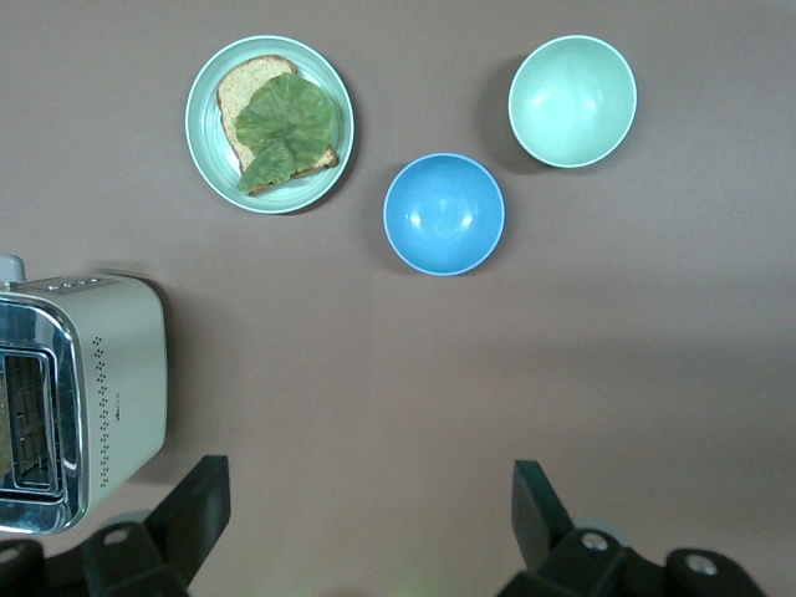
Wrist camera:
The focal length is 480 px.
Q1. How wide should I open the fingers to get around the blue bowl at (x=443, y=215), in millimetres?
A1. 136

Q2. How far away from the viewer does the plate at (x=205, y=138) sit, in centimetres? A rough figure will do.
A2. 57

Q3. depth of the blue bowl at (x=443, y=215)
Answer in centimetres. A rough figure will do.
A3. 58

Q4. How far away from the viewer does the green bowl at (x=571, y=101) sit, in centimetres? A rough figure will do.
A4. 56

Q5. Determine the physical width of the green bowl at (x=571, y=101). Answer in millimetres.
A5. 136

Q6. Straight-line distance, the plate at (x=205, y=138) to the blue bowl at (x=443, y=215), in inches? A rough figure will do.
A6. 12

